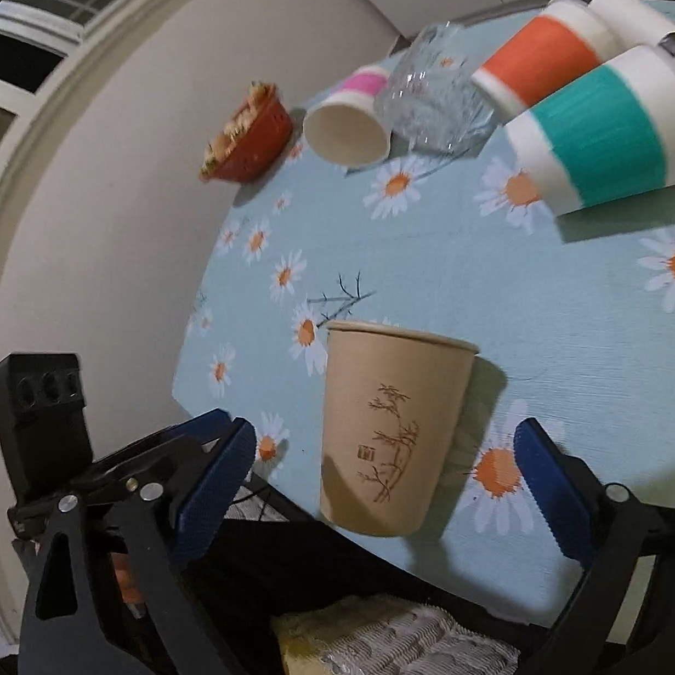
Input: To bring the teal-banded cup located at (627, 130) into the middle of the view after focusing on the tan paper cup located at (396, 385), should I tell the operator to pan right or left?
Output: right
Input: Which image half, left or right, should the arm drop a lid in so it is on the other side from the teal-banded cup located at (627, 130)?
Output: left
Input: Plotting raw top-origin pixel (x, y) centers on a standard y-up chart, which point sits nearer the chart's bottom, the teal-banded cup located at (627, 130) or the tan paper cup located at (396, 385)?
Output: the teal-banded cup
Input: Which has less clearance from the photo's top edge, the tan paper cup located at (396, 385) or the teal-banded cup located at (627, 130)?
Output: the teal-banded cup
